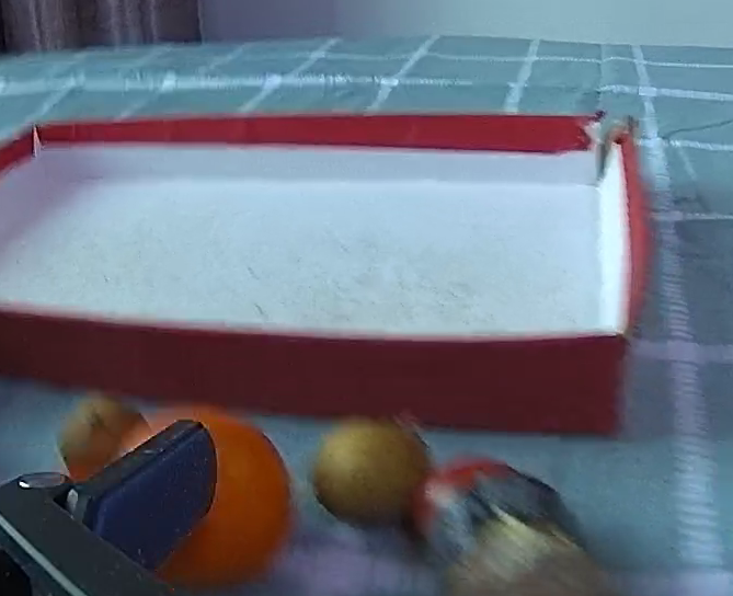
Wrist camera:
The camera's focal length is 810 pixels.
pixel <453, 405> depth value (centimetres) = 23.2
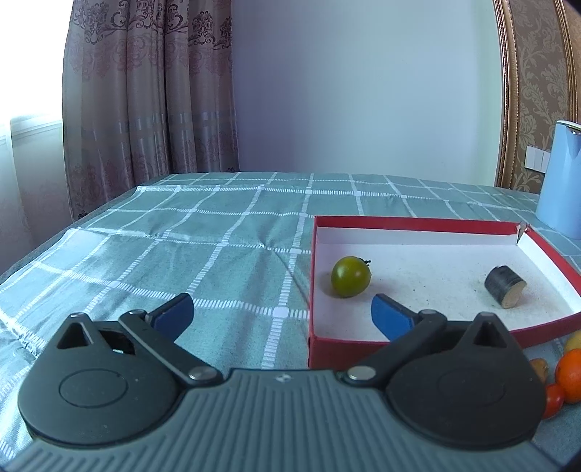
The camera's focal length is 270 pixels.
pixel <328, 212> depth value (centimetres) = 41.6
